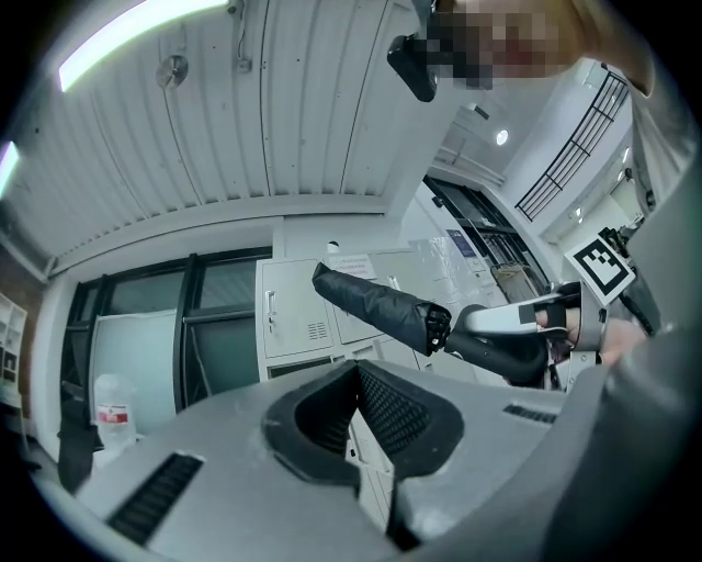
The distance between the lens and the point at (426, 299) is 81.3 centimetres.
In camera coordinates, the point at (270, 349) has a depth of 55.7 centimetres.
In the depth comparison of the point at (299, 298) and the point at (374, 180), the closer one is the point at (299, 298).
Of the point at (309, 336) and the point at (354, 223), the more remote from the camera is the point at (354, 223).
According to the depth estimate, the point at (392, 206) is 167.1 centimetres from the camera.
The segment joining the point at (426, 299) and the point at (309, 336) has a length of 59.6 centimetres.
